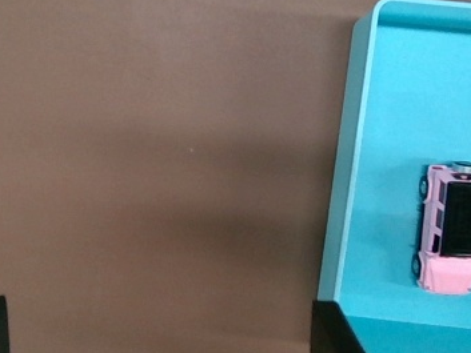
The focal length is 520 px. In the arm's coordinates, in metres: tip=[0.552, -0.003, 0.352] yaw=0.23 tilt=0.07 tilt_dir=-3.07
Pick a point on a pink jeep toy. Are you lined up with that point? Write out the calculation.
Pink jeep toy: pixel (456, 191)
Where the gripper would land: (207, 148)
Offset right in the picture ≈ 0.222 m
Offset up in the picture ≈ -0.033 m
Picture right, in the arm's axes = (cos(yaw), sin(yaw)) = (cos(0.23), sin(0.23)) = (0.974, 0.228)
Picture up, in the arm's axes = (-sin(yaw), cos(yaw)) = (-0.228, 0.974)
Move = offset right × picture right + offset up × picture up = 0.222 × (0.974, 0.228) + (-0.033) × (-0.228, 0.974) = (0.224, 0.018) m
Goal = tip + move = (0.552, -0.003) + (0.224, 0.018) = (0.776, 0.015) m
Length of the move = √(0.224² + 0.018²) = 0.225 m
Lined up (within 0.02 m)? 0.225 ≥ 0.02, so no
